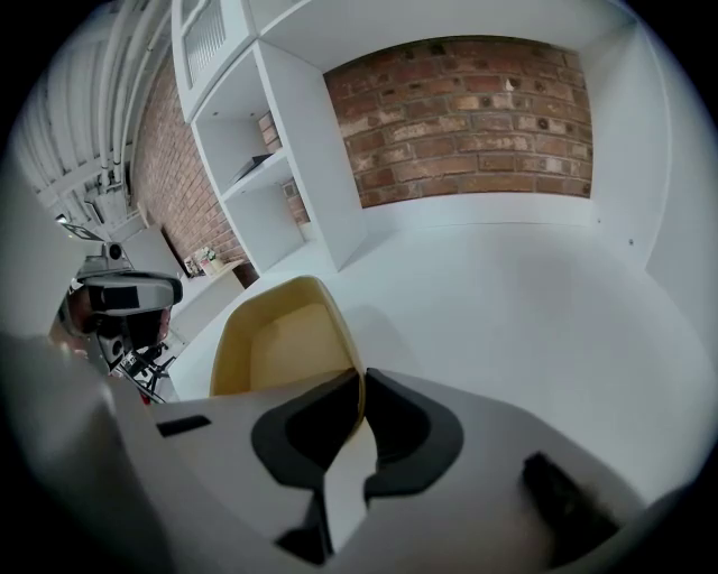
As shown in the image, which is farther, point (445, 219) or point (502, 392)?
point (445, 219)

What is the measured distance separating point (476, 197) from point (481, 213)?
4.5 cm

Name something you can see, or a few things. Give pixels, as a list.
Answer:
- brick wall (471, 113)

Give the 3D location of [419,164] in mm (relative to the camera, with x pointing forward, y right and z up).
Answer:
(427, 177, 363)

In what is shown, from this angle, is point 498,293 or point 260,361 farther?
point 498,293

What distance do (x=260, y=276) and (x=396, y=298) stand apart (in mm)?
440

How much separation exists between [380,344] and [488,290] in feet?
0.554

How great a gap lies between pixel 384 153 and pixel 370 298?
0.463 meters

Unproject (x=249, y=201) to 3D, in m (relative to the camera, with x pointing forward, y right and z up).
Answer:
(0.417, -0.323, 0.249)

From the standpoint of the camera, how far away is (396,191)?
49.9cm

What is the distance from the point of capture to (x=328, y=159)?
32.4 centimetres

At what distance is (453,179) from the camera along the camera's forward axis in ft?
1.376

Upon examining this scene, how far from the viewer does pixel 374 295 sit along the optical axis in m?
0.270

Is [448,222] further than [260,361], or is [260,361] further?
[448,222]

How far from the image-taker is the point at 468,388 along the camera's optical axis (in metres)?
0.123

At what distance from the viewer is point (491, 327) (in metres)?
0.162

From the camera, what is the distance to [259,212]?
1.486 ft

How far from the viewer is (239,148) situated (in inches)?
14.00
